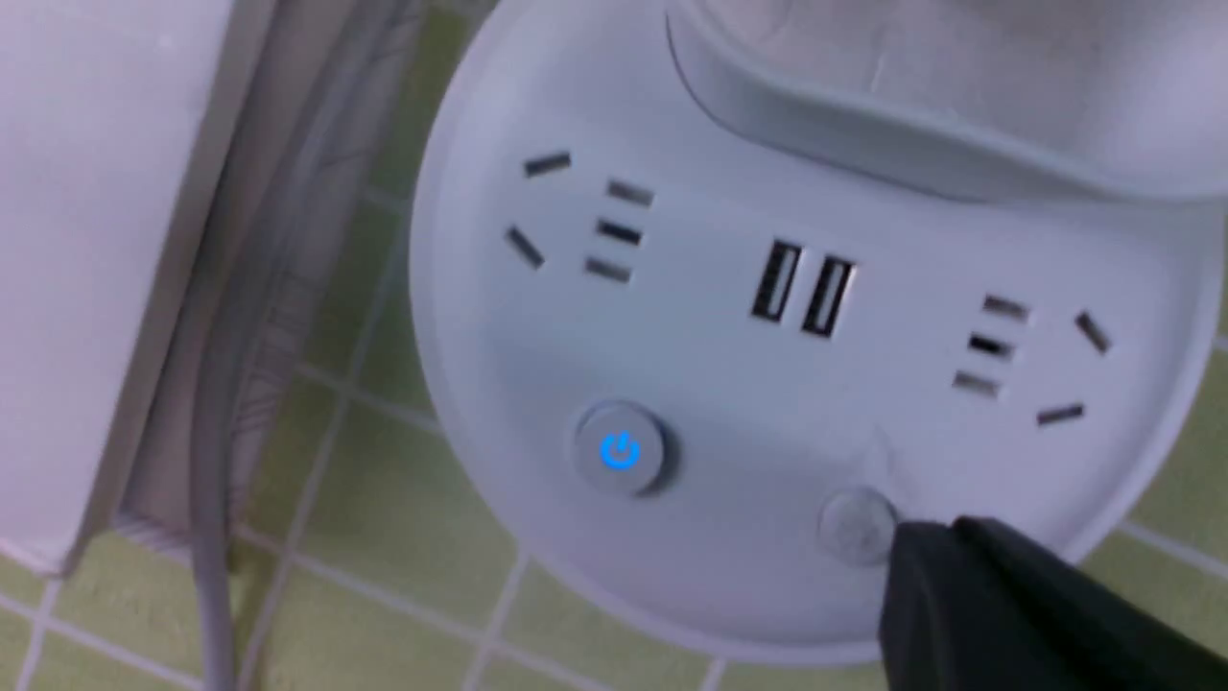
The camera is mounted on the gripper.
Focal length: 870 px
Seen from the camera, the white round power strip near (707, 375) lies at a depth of 145 millimeters.
